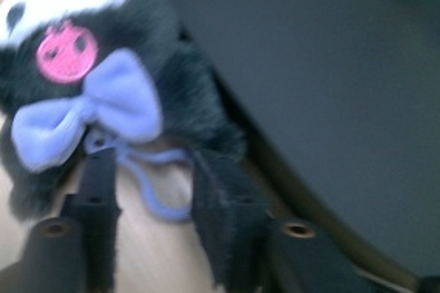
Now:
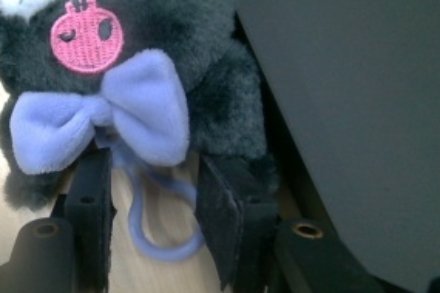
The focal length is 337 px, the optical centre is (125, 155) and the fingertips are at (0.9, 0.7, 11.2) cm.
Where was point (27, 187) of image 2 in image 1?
[30, 196]
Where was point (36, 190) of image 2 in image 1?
[39, 197]
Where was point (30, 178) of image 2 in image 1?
[33, 184]
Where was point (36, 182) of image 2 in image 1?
[38, 189]
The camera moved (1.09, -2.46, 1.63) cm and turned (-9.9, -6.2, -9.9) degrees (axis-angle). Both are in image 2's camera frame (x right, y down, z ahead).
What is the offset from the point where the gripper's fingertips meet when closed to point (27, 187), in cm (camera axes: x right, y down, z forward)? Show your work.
Match in image 1: (30, 196)
Lens distortion: small
With the camera's turn undone = (30, 196) rotated by (9.9, 6.2, 9.9) degrees = (68, 124)
Disparity in y = 124 - 187 = -63 px
Pixels from centre = 124 - 155 = -31 px
Depth = (focal length * move down - pixels from centre * move ahead) / disparity = (337 * (-2.46) - (-31) * 1.63) / (-63) = (-829.02 - (-50.53)) / (-63) = -778.49 / (-63) = 12.4 cm
Right of the camera = (x - centre x) * depth / focal length = (27 - 125) * 12.4 / 337 = -3.6 cm
Down from the camera = (y - centre y) * depth / focal length = (187 - 155) * 12.4 / 337 = 1.2 cm
Offset = (right, down, depth) - fingertips = (-3.6, 1.2, 12.4) - (0.9, 0.7, 11.2) = (-4.5, 0.5, 1.2) cm
Would closing now pinch that exact spot? maybe
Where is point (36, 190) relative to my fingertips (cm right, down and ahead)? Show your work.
Match in image 1: (39, 197)
Lens distortion: small
With the camera's turn undone = (39, 197) rotated by (9.9, 6.2, 9.9) degrees = (76, 127)
Disparity in y = 127 - 190 = -63 px
Pixels from centre = 127 - 155 = -28 px
Depth = (focal length * move down - pixels from centre * move ahead) / disparity = (337 * (-2.46) - (-28) * 1.63) / (-63) = (-829.02 - (-45.64)) / (-63) = -783.38 / (-63) = 12.4 cm
Right of the camera = (x - centre x) * depth / focal length = (36 - 125) * 12.4 / 337 = -3.3 cm
Down from the camera = (y - centre y) * depth / focal length = (190 - 155) * 12.4 / 337 = 1.3 cm
Offset = (right, down, depth) - fingertips = (-3.3, 1.3, 12.4) - (0.9, 0.7, 11.2) = (-4.2, 0.6, 1.2) cm
Would closing now pinch that exact spot? maybe
